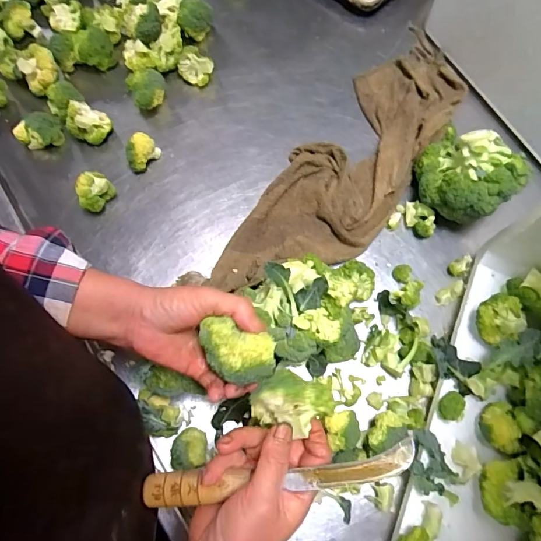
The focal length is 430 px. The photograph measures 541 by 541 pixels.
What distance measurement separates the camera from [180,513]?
1.485 ft

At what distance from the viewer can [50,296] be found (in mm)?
344

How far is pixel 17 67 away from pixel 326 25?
0.459 metres

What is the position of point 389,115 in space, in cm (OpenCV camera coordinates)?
(17.4, -22.8, 63.1)

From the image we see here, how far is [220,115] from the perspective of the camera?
2.040ft

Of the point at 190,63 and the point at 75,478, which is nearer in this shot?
the point at 75,478

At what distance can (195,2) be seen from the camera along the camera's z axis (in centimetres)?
62.3

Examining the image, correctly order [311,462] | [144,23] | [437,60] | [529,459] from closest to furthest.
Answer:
1. [311,462]
2. [529,459]
3. [144,23]
4. [437,60]

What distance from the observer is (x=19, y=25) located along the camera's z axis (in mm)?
615

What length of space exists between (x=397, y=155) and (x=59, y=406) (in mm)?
490

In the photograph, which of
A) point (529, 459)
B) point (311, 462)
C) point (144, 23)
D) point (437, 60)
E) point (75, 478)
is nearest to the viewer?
point (75, 478)

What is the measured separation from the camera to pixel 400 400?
0.493m

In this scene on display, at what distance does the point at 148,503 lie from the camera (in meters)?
0.323

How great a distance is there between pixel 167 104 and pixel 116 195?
6.15 inches

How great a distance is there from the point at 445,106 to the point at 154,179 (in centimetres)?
42.8

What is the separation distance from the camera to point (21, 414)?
0.246 metres

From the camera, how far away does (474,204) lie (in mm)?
517

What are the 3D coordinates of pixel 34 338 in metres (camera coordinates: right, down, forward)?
(-0.150, 0.043, 0.272)

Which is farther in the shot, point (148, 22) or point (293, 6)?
point (293, 6)

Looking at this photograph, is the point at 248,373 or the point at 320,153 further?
the point at 320,153

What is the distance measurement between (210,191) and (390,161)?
0.244 m

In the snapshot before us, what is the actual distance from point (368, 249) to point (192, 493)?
370 millimetres

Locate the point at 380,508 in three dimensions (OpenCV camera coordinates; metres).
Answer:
(0.118, 0.254, 0.459)
